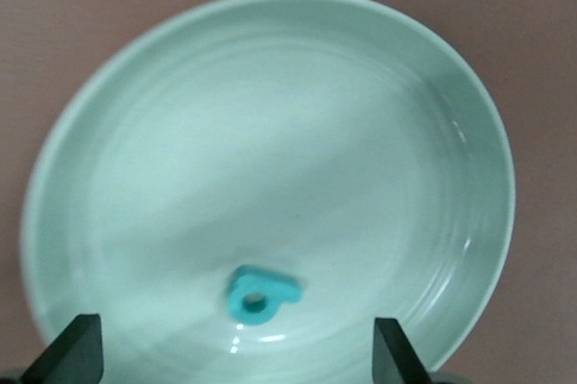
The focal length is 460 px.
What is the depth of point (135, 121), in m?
0.173
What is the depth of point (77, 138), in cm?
16.1
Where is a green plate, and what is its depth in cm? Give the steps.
Pixel: (269, 111)
Edge pixels: (23, 216), (514, 216)
Size in pixels = 514 - 23 = 491 px
Physical size ≈ 19.6 cm
Distance from the camera = focal length · physical size / size in pixels = 460 · 19.6 / 491 = 18.4 cm
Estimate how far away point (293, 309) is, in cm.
21.5
